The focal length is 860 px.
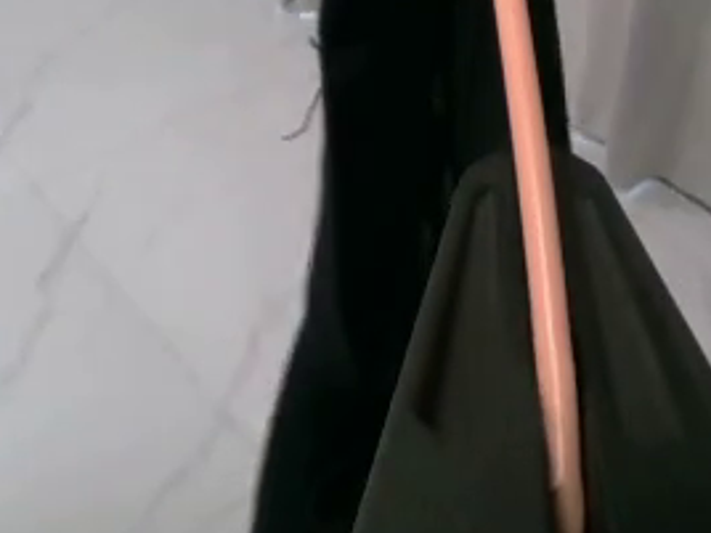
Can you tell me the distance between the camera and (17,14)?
2.067 m

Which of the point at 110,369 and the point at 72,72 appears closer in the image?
the point at 110,369

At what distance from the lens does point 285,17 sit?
2017 mm

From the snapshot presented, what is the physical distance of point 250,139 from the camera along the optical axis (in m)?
1.736

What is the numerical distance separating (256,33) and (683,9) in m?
0.993

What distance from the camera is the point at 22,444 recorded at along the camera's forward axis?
131.7 centimetres

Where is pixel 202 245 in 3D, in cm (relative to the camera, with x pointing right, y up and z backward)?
(-26.4, 4.0, -156.3)

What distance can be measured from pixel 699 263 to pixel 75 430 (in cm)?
106.3

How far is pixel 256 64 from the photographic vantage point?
189.4cm

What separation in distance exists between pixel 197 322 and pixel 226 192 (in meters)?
0.299

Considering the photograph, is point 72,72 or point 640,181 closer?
point 640,181

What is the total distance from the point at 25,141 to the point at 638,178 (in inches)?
47.54

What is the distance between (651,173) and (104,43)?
1.233m

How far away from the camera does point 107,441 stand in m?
1.313

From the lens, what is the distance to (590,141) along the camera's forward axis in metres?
1.692

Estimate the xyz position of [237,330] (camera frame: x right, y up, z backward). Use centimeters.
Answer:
(-18.7, -10.1, -144.2)

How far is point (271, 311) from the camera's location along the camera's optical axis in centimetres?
146.4

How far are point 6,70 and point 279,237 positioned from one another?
2.644 feet

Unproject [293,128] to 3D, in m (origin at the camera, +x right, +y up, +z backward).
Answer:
(-0.122, 0.282, -1.755)

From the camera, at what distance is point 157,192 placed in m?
1.653
